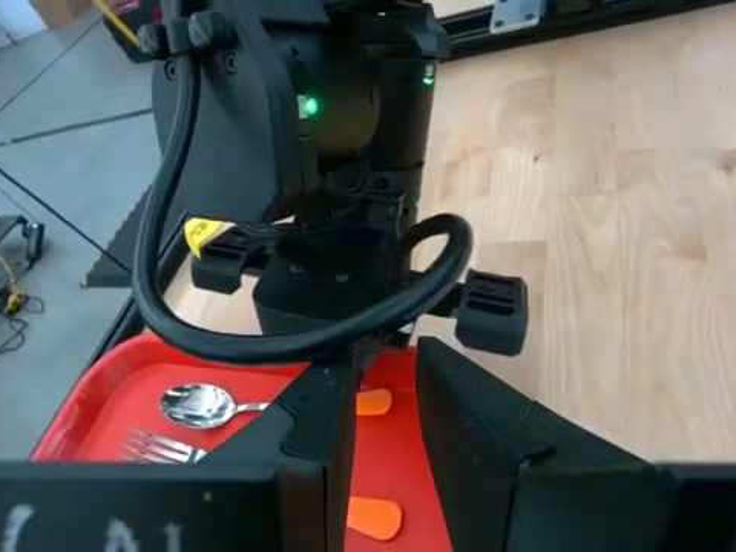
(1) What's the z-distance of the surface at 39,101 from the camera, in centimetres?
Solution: 428.0
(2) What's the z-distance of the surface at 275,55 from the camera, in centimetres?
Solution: 15.2
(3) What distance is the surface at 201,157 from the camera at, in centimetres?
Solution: 16.8
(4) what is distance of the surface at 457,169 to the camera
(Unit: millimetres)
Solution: 455
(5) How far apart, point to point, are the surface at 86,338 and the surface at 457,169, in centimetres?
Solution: 195.6
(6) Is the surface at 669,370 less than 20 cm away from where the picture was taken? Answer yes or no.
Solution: no
